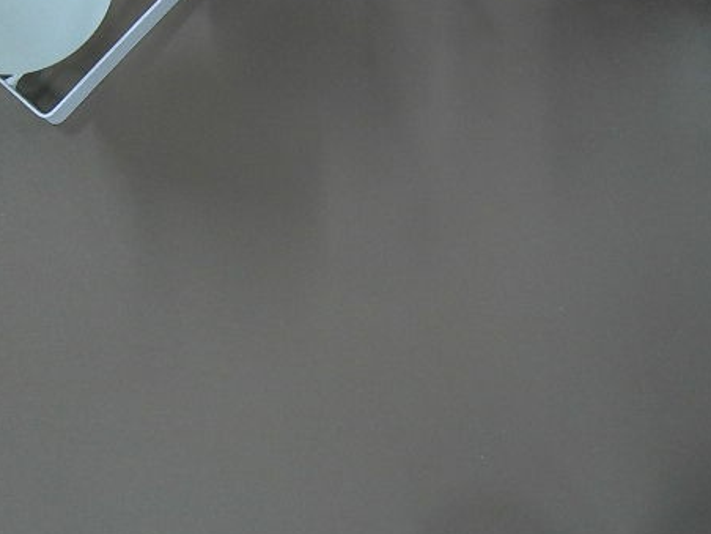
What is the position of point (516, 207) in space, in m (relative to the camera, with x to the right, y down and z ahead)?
(0.081, -0.030, 0.363)

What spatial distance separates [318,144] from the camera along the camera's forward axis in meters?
0.361

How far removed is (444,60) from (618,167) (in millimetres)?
104

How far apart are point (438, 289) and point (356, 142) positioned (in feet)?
0.273

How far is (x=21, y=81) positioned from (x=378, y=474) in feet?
0.843

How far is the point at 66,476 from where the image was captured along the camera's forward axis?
0.351 m

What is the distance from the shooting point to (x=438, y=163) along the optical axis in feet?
1.191

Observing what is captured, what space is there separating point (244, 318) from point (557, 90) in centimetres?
19.4

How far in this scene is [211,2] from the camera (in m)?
0.362

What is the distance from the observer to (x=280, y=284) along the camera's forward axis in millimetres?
358

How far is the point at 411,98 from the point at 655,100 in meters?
0.125

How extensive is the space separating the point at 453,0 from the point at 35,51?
0.203 metres

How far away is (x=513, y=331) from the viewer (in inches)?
14.22

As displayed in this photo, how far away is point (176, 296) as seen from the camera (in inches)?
14.03

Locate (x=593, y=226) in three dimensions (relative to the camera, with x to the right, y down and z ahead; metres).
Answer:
(0.119, -0.021, 0.364)

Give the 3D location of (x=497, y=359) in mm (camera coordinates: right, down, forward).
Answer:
(70, 45, 360)

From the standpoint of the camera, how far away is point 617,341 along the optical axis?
0.363 meters

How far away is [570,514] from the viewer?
1.177 feet
